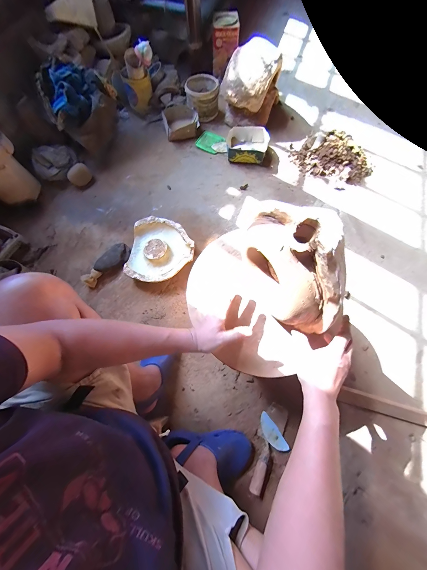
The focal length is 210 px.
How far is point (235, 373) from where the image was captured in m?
0.748

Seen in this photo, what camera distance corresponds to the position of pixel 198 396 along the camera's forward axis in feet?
2.379

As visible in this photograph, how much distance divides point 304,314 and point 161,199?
35.04 inches

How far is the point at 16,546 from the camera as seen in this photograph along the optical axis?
14.6 cm

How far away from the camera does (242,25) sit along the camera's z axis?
1465mm

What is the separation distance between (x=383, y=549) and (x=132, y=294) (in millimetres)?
1145

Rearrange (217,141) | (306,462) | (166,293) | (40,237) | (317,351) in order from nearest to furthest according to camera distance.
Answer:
1. (306,462)
2. (317,351)
3. (166,293)
4. (40,237)
5. (217,141)

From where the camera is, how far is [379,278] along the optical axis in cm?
86.1

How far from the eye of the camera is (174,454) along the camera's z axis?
1.797 ft

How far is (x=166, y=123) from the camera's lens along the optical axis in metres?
1.150

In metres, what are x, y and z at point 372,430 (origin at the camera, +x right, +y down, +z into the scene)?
(0.519, 0.475, 0.683)

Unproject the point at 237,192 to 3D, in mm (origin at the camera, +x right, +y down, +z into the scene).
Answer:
(120, -458, 1032)

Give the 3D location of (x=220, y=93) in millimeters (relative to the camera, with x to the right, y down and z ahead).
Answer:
(37, -989, 1080)

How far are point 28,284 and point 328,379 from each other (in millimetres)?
564

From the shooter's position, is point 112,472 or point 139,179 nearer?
point 112,472

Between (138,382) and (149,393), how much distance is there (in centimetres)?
5.3

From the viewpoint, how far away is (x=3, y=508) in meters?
0.152

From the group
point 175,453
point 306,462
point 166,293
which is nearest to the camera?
point 306,462

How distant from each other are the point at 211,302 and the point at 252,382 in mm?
374

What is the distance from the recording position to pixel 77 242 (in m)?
0.978

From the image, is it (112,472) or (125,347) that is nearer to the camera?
(112,472)

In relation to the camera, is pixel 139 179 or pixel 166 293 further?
pixel 139 179

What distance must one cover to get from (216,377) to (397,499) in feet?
2.064
